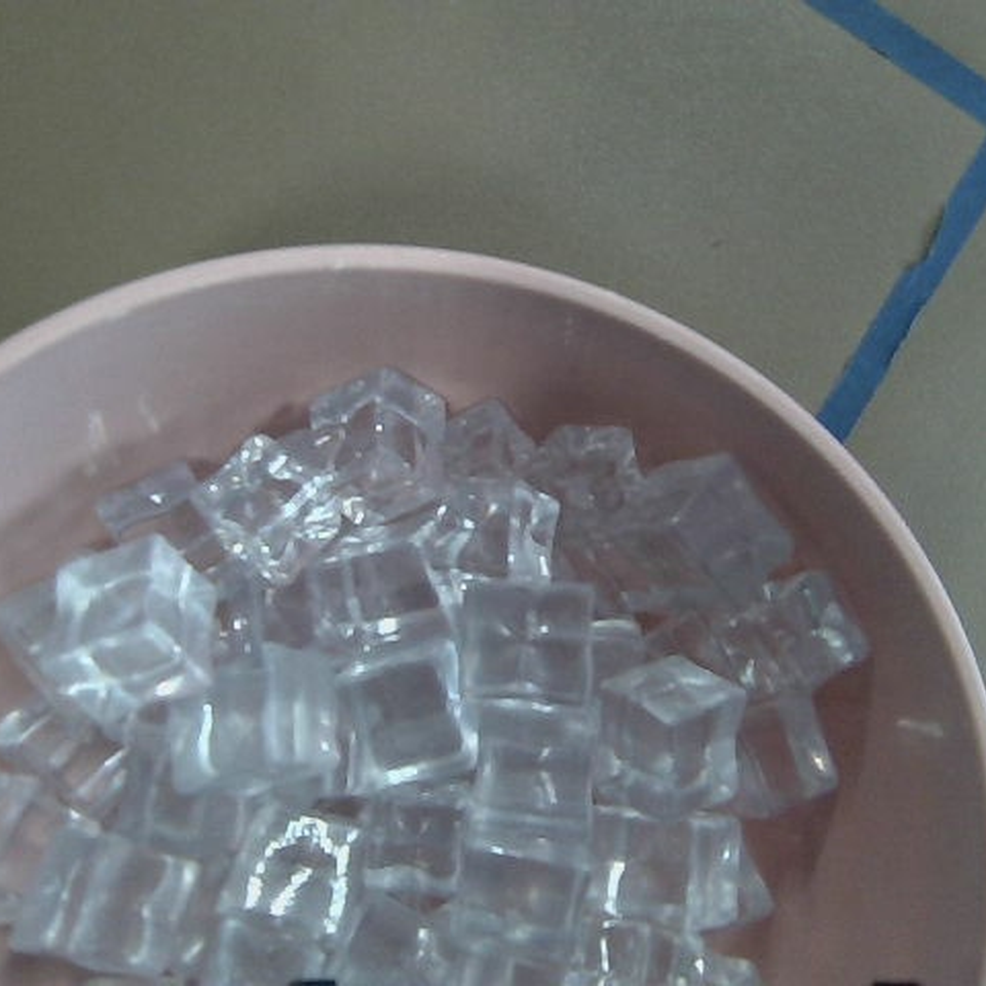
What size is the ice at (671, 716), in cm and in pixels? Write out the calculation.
Physical size: about 3.0 cm
Edge pixels: (669, 818), (673, 658)
Size in the image = sqrt((673 - 669)^2 + (818 - 658)^2) = 160 px
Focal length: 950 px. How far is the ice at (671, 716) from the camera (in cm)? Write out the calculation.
Depth = focal length * physical size / size in the image = 950 * 3.0 / 160 = 17.8 cm
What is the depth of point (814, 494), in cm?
15.7
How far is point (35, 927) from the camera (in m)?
0.175
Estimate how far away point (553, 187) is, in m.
0.236
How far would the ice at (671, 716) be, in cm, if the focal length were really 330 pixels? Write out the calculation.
Depth = focal length * physical size / size in the image = 330 * 3.0 / 160 = 6.2 cm
